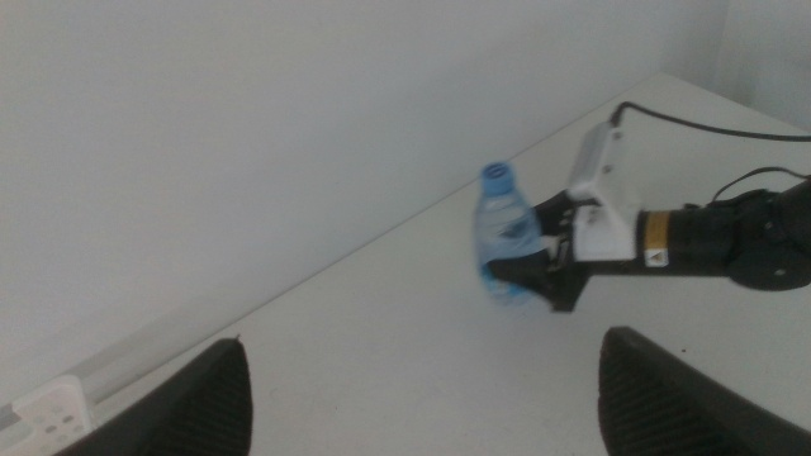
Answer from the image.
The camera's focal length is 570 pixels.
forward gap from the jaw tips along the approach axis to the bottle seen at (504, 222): 37.9 centimeters
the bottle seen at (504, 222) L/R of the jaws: Right
